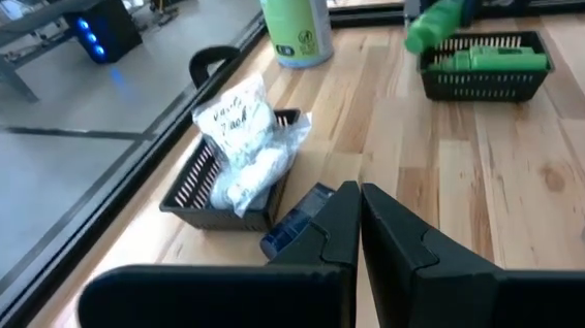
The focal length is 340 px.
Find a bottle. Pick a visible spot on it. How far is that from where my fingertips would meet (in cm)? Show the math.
Where the fingertips would meet: at (357, 203), depth ≈ 11.0 cm
Bottle: at (440, 21), depth ≈ 32.3 cm
Forward = object depth - fingertip depth = 32.3 - 11.0 = 21.3 cm
Right of the fingertips ≈ 10.0 cm
Down from the fingertips ≈ -14.0 cm
Distance = sqrt(forward^2 + right^2 + down^2) = sqrt(21.3^2 + 10.0^2 + (-14.0)^2) = 27.4 cm
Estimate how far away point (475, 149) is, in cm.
38.6
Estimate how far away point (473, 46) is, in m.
0.46
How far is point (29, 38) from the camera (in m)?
3.35
